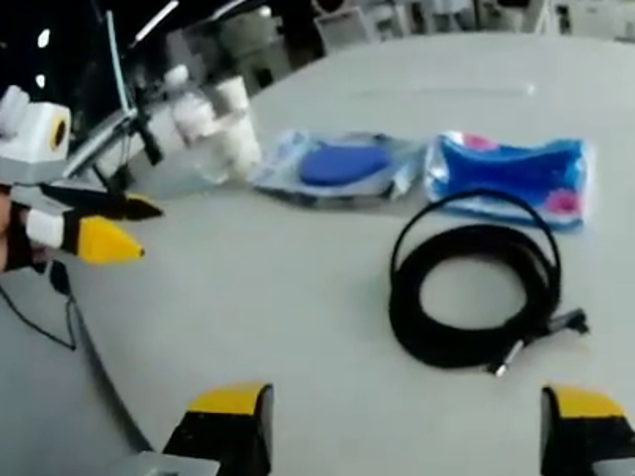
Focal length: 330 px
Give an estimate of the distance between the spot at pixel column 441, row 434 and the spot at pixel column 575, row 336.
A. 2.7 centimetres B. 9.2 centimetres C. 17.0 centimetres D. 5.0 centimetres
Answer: B. 9.2 centimetres
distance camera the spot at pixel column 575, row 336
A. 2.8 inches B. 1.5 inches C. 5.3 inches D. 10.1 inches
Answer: C. 5.3 inches
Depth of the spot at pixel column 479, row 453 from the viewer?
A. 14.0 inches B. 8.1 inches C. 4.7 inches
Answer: C. 4.7 inches
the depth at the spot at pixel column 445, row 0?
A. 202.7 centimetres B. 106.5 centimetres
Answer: A. 202.7 centimetres
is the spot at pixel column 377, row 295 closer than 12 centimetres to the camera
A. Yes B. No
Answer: B. No
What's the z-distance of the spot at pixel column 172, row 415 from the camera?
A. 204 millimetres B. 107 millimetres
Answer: A. 204 millimetres
